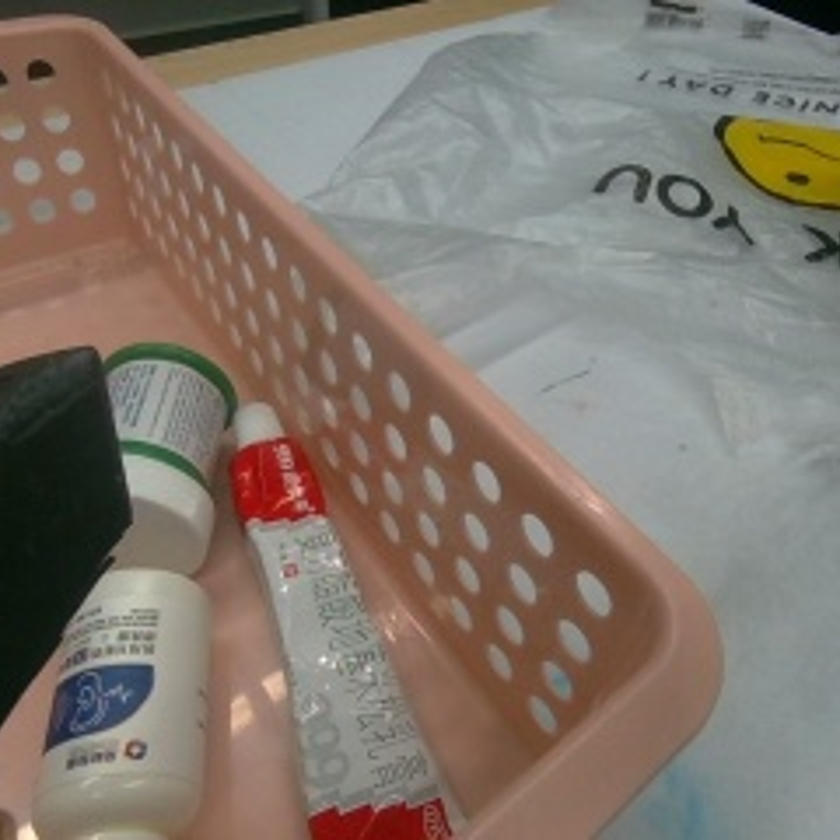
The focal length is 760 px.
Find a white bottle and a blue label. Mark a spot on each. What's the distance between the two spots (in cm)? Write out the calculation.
White bottle: pixel (120, 789), depth ≈ 14.2 cm
Blue label: pixel (99, 694), depth ≈ 15.1 cm
Offset in the image plane ≈ 1.7 cm
Depth offset = 15.1 − 14.2 = 0.9 cm
Distance = √(offset in the image plane² + depth offset²) = √(1.7² + 0.9²) = 1.9 cm
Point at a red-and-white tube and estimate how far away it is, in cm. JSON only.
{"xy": [372, 775], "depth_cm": 16.3}
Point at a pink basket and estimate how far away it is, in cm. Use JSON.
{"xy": [71, 222], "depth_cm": 29.0}
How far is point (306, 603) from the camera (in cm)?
18.5
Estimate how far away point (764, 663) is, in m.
0.20
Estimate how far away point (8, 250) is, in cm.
28.1
